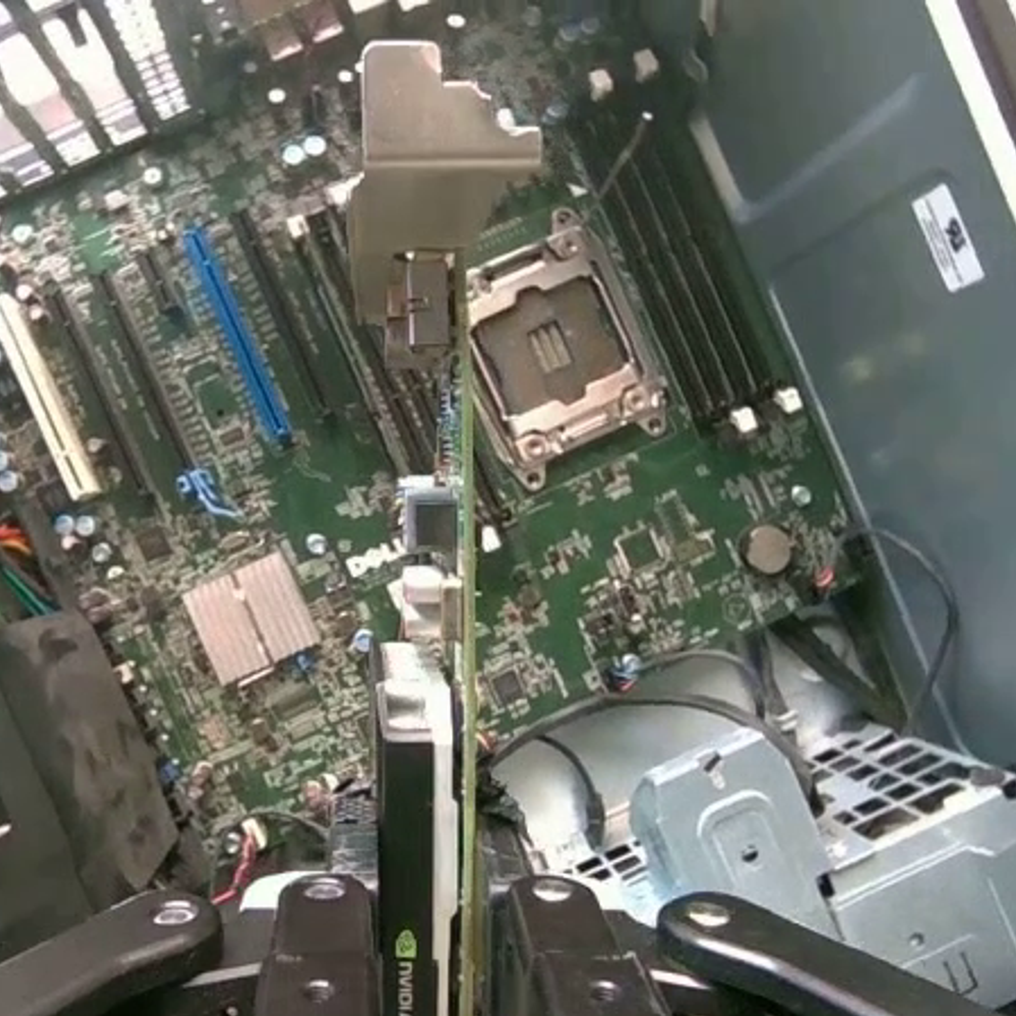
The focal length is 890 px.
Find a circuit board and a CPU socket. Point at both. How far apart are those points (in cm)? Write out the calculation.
Circuit board: at (605, 560), depth ~ 37.3 cm
CPU socket: at (571, 372), depth ~ 36.8 cm
Gap across the image ~ 7.9 cm
Depth gap = 37.3 - 36.8 = 0.5 cm
Straight-line distance = sqrt(gap across the image**2 + depth gap**2) = sqrt(7.9**2 + 0.5**2) = 7.9 cm
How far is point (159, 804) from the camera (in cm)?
33.5
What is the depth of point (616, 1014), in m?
0.080
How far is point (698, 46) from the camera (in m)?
0.341
